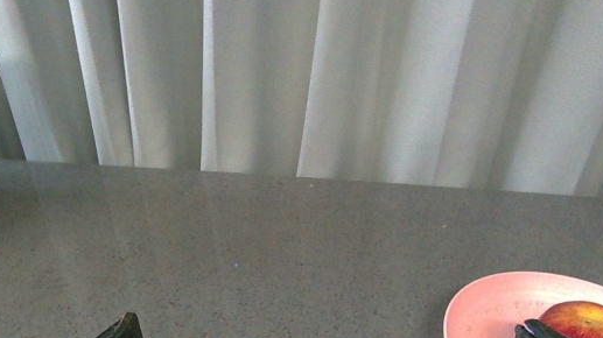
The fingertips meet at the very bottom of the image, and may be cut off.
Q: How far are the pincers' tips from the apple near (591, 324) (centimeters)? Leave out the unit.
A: 34
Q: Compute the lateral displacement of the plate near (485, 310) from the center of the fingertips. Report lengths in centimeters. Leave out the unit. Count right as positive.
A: 19
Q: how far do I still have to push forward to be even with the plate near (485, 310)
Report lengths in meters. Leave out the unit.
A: 0.28
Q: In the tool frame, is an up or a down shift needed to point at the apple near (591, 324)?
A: down
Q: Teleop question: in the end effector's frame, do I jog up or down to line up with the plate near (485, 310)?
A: down
